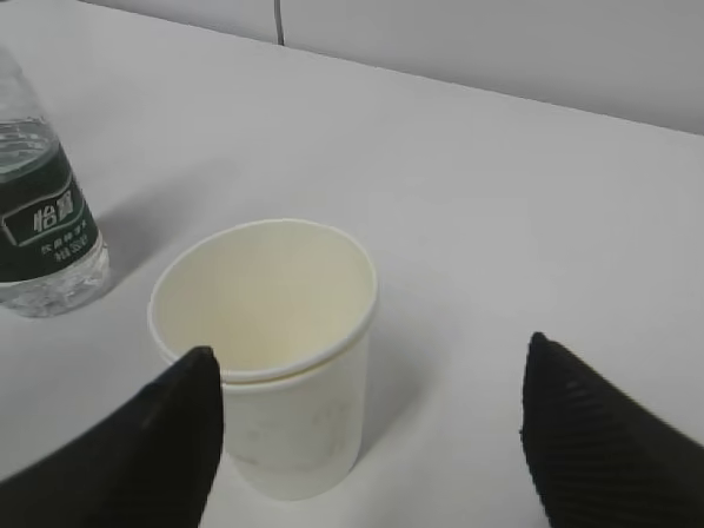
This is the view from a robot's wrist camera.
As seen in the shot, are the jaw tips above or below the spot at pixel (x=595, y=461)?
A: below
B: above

B: above

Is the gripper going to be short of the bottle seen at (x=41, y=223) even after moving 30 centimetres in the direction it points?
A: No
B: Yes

A: No

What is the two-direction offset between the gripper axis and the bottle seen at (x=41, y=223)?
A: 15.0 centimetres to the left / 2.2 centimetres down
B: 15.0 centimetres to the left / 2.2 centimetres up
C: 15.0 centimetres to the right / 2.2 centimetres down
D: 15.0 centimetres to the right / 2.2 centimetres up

A: 15.0 centimetres to the left / 2.2 centimetres down

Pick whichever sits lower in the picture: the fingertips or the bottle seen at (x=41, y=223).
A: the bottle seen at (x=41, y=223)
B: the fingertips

B: the fingertips

